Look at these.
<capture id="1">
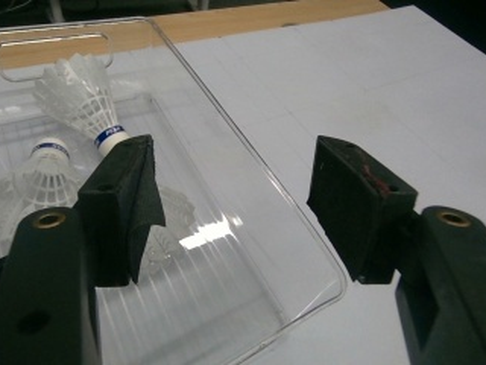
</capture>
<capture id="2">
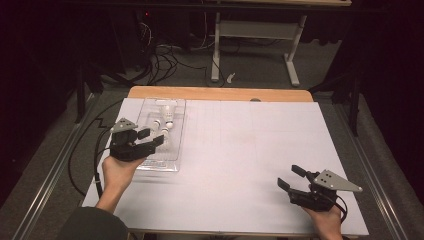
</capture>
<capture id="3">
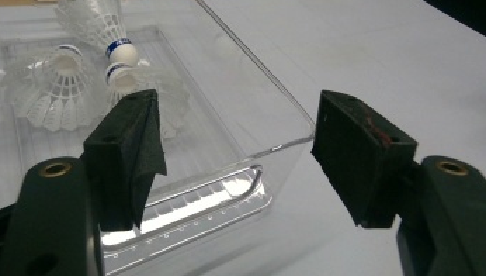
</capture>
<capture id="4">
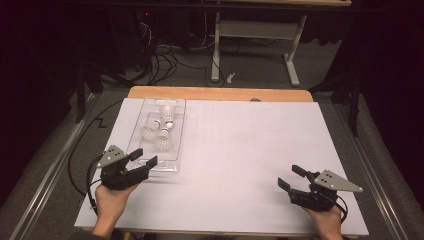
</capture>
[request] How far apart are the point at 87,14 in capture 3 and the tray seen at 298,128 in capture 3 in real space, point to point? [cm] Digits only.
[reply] 22.0
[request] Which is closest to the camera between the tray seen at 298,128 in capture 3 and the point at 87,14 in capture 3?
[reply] tray seen at 298,128 in capture 3
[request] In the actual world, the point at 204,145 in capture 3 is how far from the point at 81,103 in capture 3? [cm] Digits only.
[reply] 10.3
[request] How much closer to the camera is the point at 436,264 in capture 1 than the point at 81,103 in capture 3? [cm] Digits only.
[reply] 16.7
